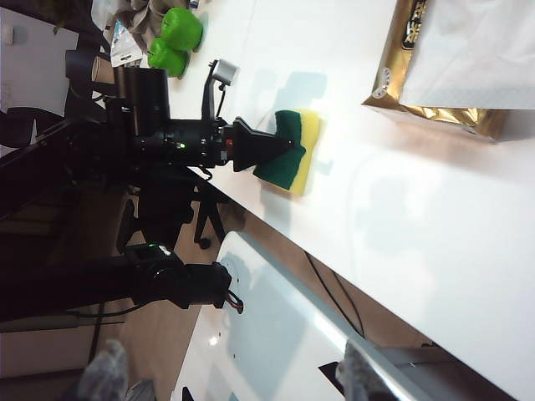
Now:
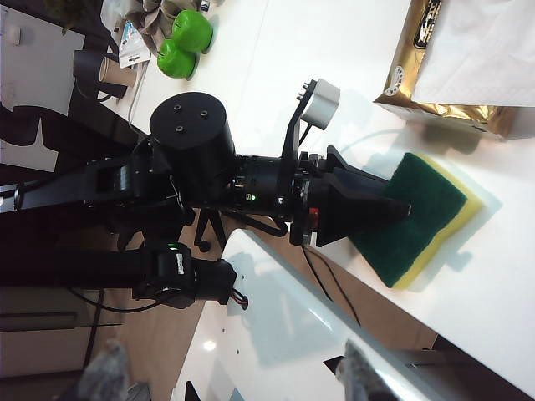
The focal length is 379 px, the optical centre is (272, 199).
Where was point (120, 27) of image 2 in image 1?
[112, 25]
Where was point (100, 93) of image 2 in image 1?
[94, 92]
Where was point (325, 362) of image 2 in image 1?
[320, 368]
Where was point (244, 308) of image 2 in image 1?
[240, 312]
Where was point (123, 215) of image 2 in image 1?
moved
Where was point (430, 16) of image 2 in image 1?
[416, 15]
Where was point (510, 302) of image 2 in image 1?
[503, 310]
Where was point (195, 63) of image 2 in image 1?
[186, 62]
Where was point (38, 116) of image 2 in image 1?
[33, 117]
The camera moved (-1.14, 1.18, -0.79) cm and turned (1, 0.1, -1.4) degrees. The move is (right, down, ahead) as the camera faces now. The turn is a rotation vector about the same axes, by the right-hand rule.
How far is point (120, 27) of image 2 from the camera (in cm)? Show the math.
In image 1: (112, 25)
Lens distortion: small
With the camera's turn undone = (112, 25) rotated by (-1, -0.1, 1.4) degrees = (117, 29)
Parallax in x = 117 - 120 = -3 px, too small to triangulate
Depth by eye: about 133.5 cm
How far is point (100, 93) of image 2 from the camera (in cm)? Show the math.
In image 1: (94, 92)
Lens distortion: small
With the camera's turn undone = (94, 92) rotated by (-1, -0.1, 1.4) degrees = (97, 95)
Parallax in x = 97 - 100 = -3 px, too small to triangulate
Depth by eye: about 142.1 cm
